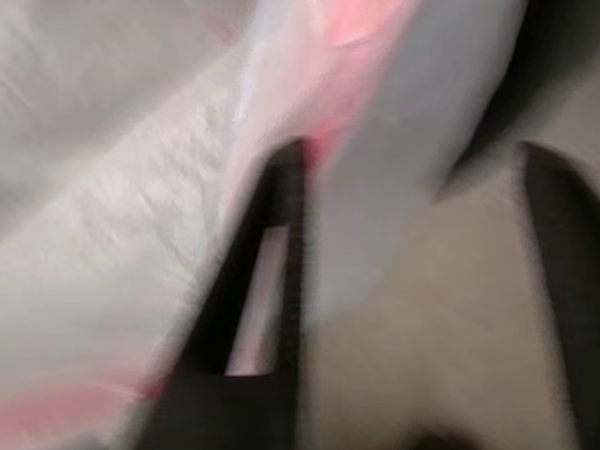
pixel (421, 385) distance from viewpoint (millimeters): 668
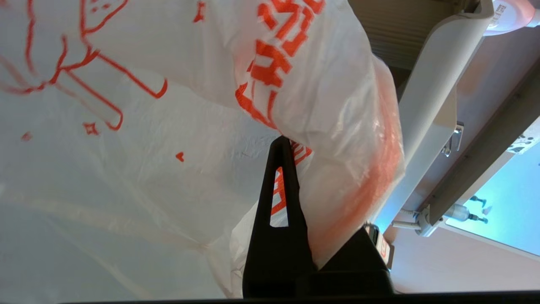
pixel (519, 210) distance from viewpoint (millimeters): 1043
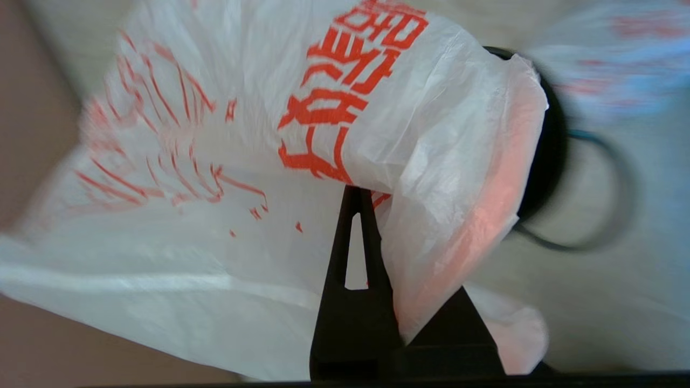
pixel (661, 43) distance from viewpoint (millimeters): 569
